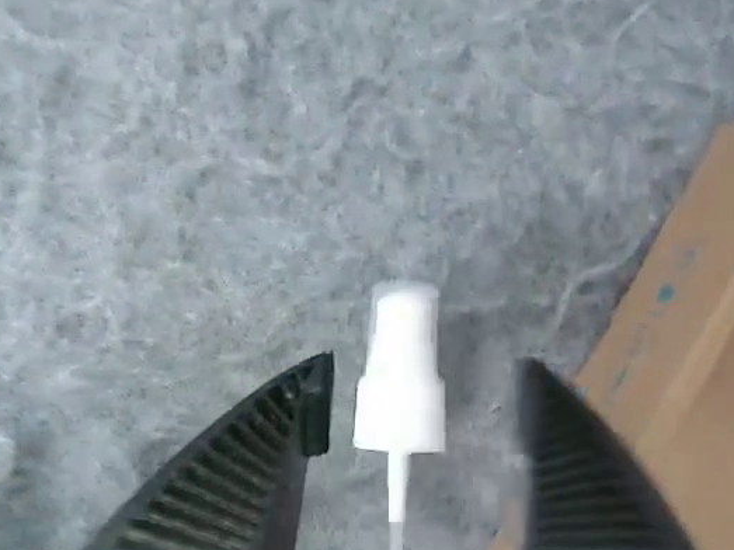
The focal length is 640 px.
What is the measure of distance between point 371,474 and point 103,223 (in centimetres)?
11.4

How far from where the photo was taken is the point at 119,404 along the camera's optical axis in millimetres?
205

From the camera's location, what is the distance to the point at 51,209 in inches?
7.92

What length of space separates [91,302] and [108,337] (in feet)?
0.040

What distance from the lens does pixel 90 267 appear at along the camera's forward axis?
7.95 inches

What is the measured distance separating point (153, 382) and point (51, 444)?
40 millimetres

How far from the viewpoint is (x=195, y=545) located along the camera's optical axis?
3.34 inches

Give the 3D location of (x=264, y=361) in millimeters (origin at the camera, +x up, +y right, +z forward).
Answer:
(-27, -32, 199)

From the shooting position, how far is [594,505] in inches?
3.53

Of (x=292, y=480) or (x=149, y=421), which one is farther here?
(x=149, y=421)

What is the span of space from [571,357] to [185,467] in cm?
12.8

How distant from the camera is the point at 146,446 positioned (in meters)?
0.205

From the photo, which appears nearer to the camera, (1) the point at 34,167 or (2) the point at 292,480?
(2) the point at 292,480

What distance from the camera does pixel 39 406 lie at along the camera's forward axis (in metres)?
0.208

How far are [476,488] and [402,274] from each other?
72 mm

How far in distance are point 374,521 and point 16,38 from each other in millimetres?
185

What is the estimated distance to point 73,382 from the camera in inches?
8.13

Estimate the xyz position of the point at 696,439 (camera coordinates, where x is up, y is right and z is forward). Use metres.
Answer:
(-0.048, 0.096, 0.184)

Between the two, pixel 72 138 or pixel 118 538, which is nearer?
pixel 118 538

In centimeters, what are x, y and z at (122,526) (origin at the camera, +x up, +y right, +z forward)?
(-3.4, -3.3, 8.7)

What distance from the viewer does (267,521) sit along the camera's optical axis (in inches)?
3.56
